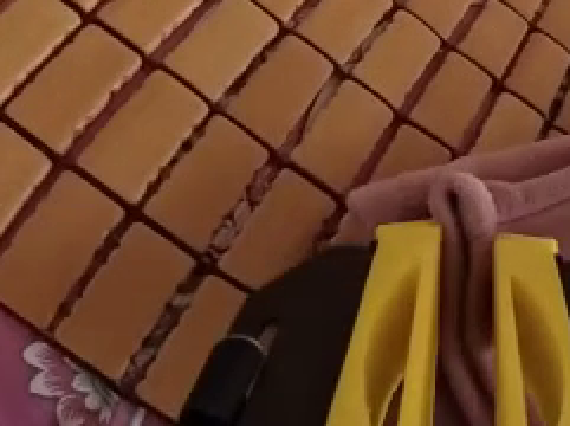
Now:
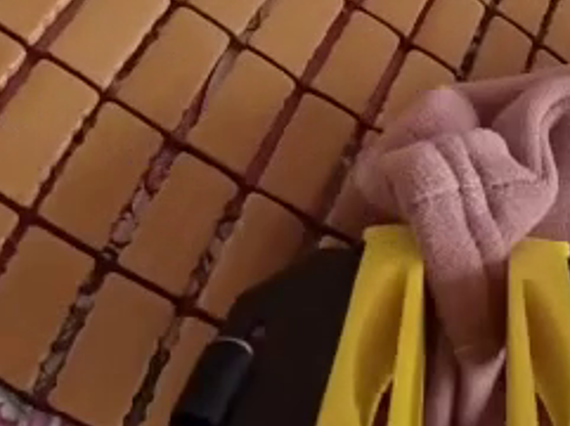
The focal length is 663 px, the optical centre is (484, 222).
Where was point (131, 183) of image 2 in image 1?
[235, 193]
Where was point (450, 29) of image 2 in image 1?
[539, 75]
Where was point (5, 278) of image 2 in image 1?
[106, 268]
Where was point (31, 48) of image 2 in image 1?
[147, 58]
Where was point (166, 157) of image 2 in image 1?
[270, 172]
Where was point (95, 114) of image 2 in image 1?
[204, 125]
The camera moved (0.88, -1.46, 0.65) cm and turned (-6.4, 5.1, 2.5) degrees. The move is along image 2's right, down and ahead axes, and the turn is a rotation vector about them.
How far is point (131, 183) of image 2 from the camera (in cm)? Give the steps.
In image 1: (235, 193)
Lens distortion: too large to triangulate
Estimated depth ≈ 17.1 cm
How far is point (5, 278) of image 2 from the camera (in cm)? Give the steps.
In image 1: (106, 268)
Lens distortion: too large to triangulate
Estimated depth ≈ 14.6 cm
